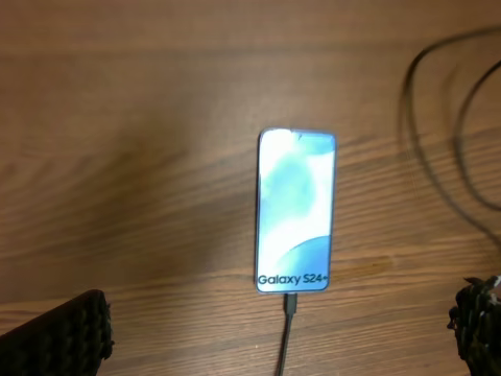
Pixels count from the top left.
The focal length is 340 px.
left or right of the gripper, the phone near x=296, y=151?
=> right
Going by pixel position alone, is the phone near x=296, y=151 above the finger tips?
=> yes
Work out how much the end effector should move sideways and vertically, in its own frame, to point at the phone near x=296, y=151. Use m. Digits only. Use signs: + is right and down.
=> 0.023, 0.039
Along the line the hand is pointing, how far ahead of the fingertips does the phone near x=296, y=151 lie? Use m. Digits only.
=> 0.237
